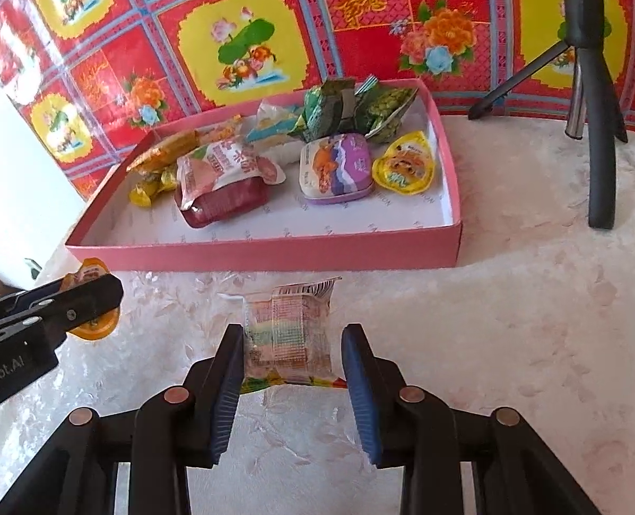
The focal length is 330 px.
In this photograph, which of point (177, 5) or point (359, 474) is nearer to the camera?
point (359, 474)

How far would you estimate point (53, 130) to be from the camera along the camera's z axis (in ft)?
1.031

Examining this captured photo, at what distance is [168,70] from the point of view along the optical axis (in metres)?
0.252

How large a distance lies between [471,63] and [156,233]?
0.291 m

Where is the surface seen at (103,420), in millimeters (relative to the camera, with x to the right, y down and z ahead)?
(-56, 44, 64)

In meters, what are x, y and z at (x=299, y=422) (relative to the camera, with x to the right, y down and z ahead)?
(-0.007, 0.071, 0.128)

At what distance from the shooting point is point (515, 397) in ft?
0.364

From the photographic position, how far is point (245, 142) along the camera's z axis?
23.0 centimetres

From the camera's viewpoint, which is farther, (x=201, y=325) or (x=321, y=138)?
(x=321, y=138)

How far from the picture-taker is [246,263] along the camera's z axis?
7.00 inches

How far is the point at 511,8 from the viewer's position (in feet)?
0.526

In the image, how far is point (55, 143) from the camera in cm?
33.2

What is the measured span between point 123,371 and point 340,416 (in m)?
0.130

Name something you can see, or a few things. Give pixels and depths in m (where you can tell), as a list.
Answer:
- black tripod (588,68)
- purple-lidded pack (336,166): 0.200 m
- round white table (535,318): 0.129 m
- tray (263,256): 0.167 m

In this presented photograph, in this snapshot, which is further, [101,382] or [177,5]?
[177,5]

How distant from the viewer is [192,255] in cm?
17.7

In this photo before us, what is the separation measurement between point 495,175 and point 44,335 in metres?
0.253

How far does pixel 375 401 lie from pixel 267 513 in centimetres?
8.3
